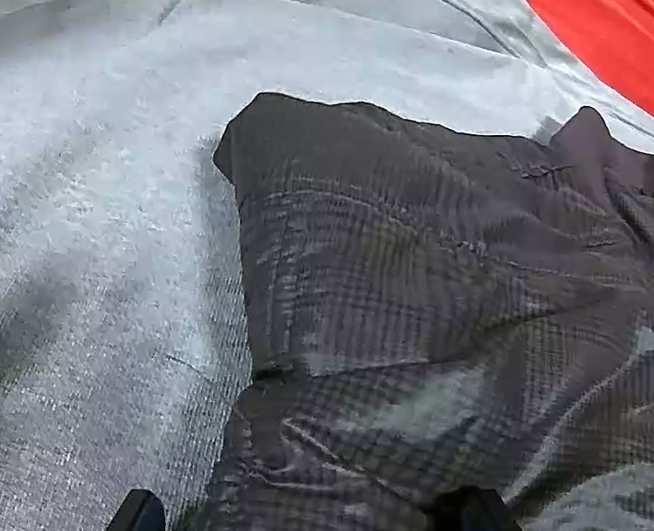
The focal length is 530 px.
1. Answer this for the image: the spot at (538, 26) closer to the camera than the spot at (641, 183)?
nope
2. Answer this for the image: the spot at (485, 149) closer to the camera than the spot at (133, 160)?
nope
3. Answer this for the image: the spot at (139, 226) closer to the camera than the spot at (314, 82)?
yep
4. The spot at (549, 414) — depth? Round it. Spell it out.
twelve centimetres
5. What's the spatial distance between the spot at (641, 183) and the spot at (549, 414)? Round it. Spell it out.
twenty-eight centimetres
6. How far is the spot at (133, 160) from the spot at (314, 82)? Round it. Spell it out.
fourteen centimetres
